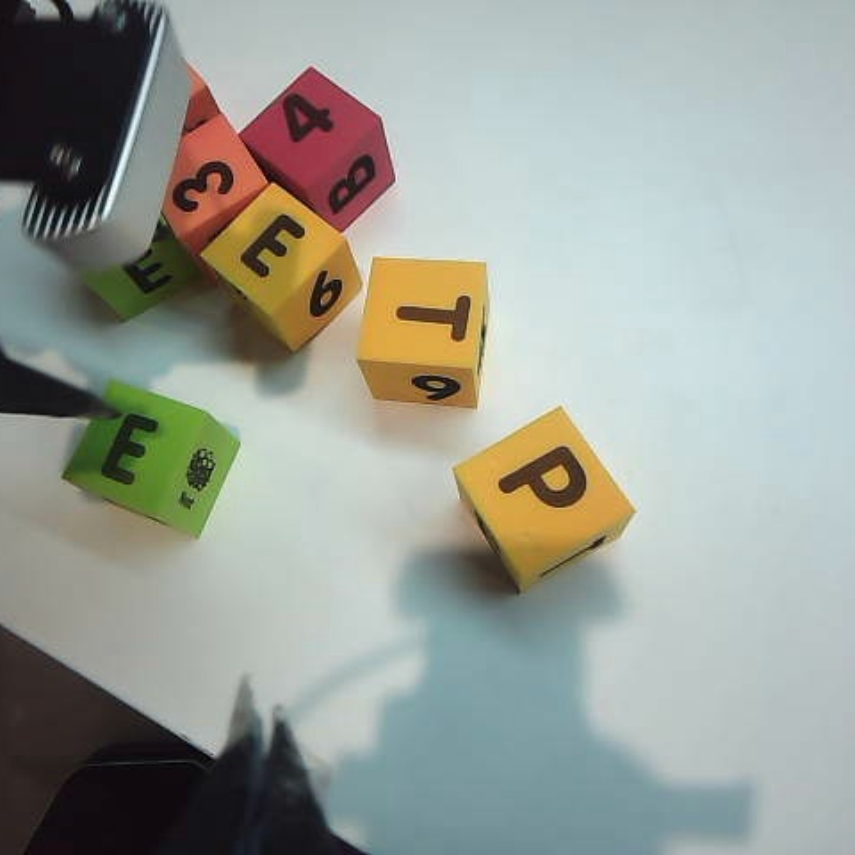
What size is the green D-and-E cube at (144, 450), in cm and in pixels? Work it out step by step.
Real size ≈ 6.7 cm
Endpoints: (89, 425), (222, 485)
Size in the image = √((222 - 89)² + (485 - 425)²) = 146 px
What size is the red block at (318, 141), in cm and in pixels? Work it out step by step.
Real size ≈ 6.8 cm
Endpoints: (276, 99), (375, 197)
Size in the image = √((375 - 276)² + (197 - 99)²) = 139 px
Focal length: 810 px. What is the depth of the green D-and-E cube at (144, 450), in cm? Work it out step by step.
Depth = focal length × real size / size in the image = 810 × 6.7 / 146 = 37.2 cm
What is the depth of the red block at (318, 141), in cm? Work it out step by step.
Depth = focal length × real size / size in the image = 810 × 6.8 / 139 = 39.6 cm
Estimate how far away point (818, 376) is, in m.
0.355
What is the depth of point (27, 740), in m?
1.153
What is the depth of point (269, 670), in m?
0.362
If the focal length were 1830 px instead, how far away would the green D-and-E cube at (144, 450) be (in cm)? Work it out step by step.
Depth = focal length × real size / size in the image = 1830 × 6.7 / 146 = 84.0 cm
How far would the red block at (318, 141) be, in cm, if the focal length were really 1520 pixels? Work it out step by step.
Depth = focal length × real size / size in the image = 1520 × 6.8 / 139 = 74.4 cm
